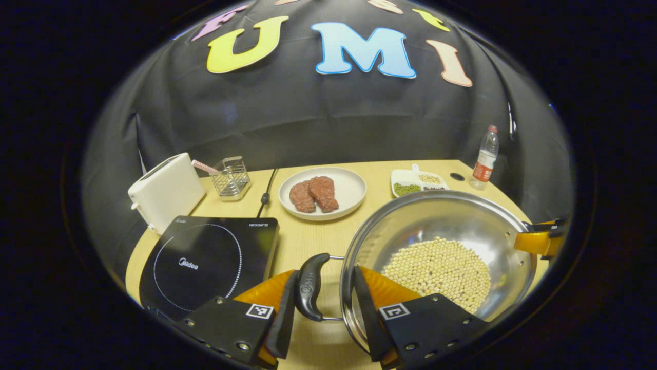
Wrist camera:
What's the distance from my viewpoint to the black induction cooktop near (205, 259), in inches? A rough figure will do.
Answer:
7 in
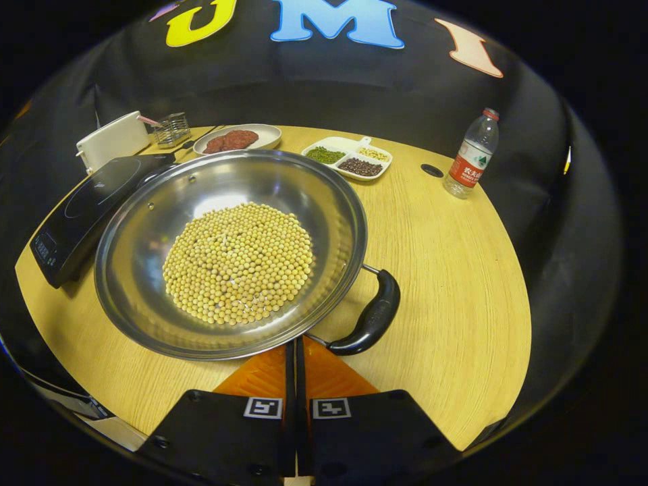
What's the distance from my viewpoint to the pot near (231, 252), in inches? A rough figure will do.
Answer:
9 in
